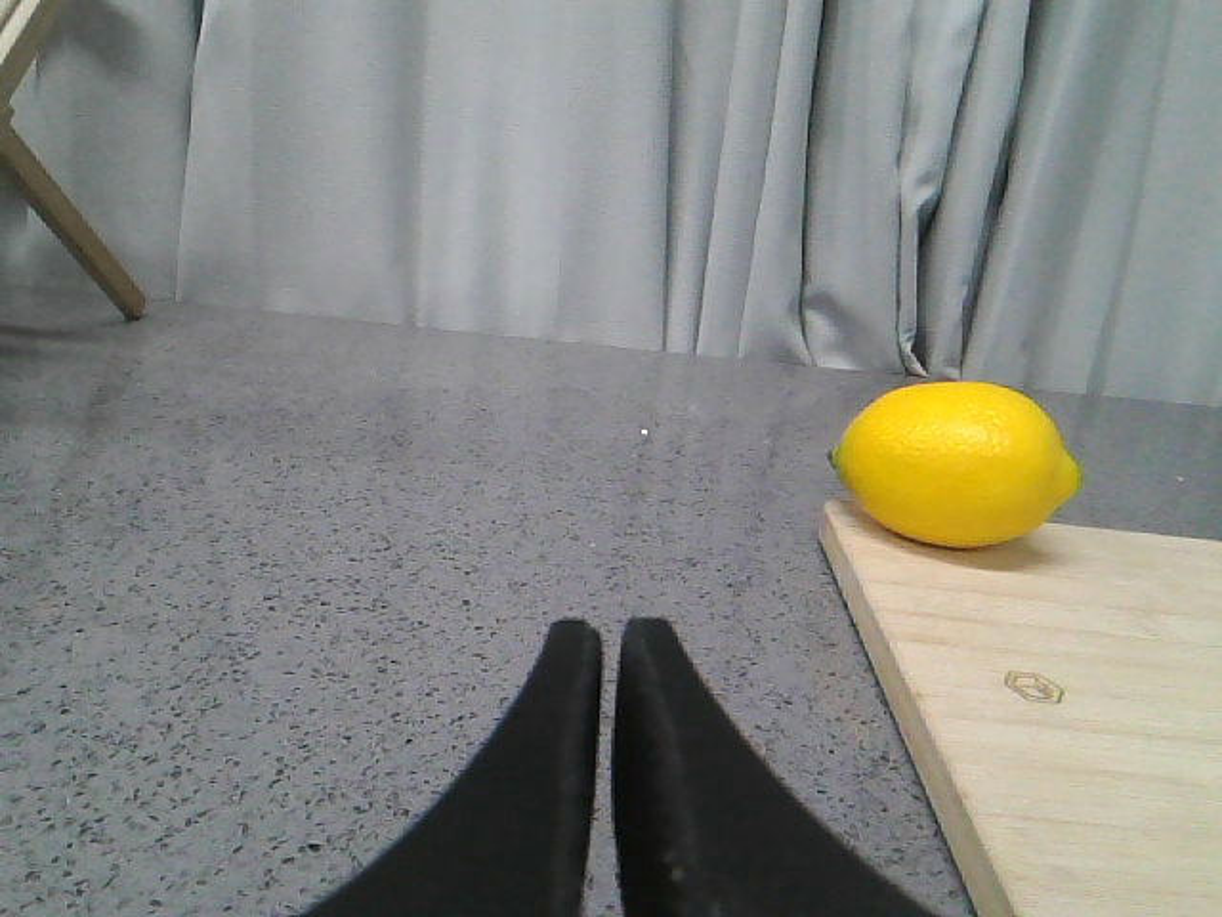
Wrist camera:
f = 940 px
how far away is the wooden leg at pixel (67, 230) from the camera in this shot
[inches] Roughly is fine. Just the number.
22
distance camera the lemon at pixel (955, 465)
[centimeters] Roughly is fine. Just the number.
35
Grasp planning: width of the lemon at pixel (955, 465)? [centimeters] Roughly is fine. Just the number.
8
